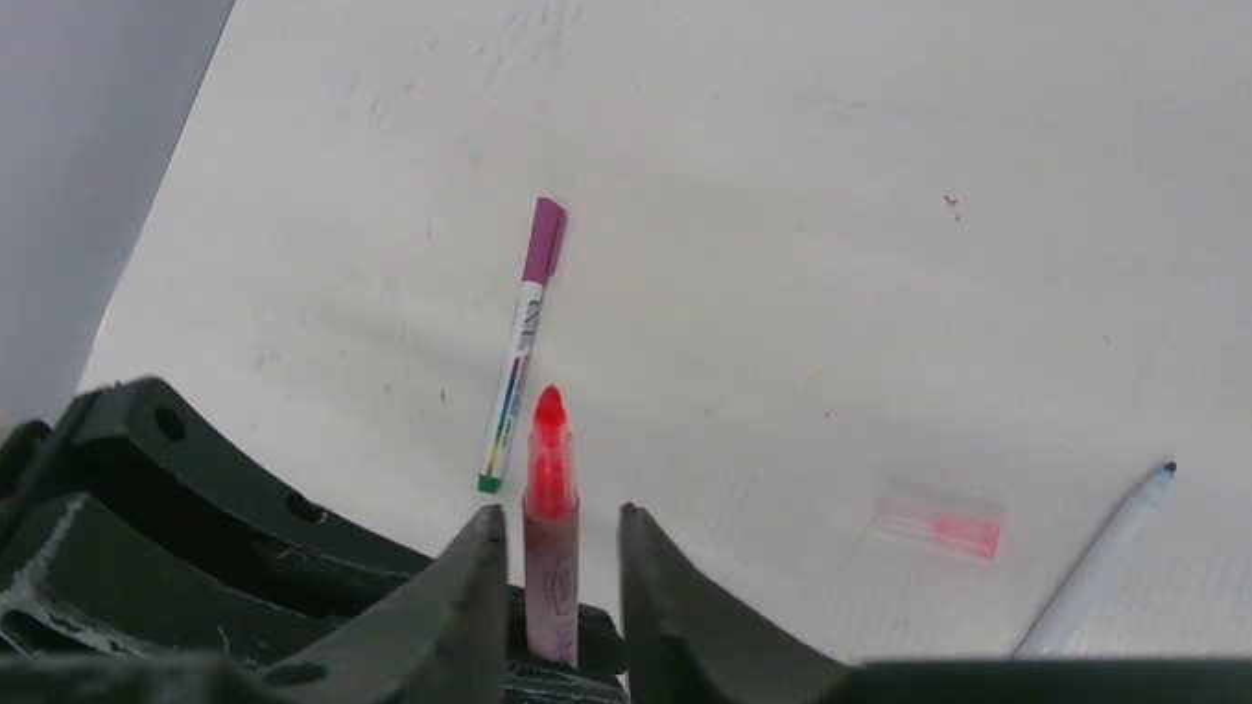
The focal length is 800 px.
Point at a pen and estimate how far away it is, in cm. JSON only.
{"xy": [546, 212], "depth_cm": 37.3}
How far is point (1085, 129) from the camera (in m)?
0.28
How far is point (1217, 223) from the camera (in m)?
0.26
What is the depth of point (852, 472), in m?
0.30
